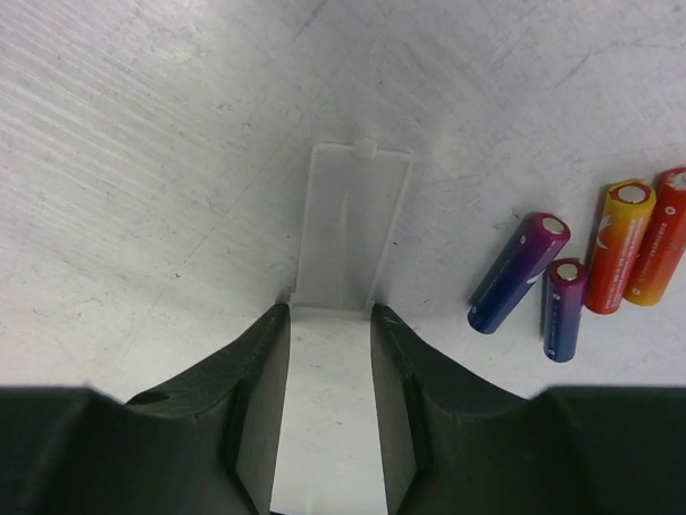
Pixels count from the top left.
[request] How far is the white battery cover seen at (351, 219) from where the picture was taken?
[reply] Somewhere near 4.7 inches.
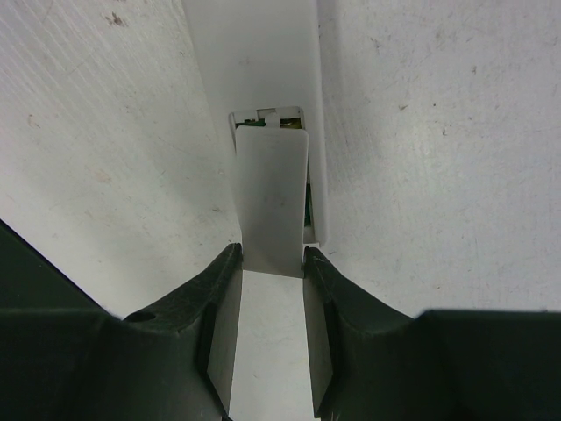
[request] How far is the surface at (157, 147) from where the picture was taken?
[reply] Somewhere near 5.5 inches.
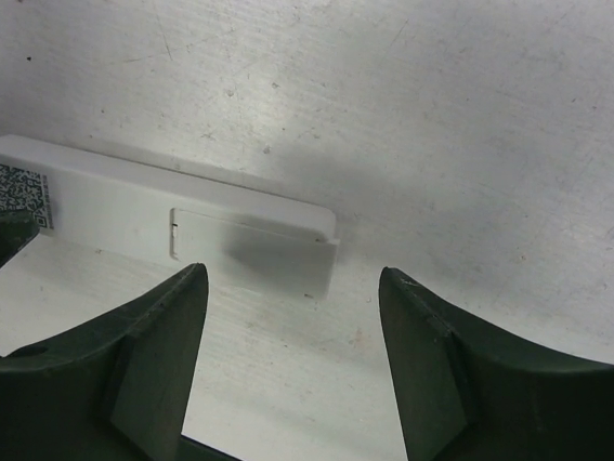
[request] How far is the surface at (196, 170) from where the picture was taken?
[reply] Somewhere near 6.8 inches.
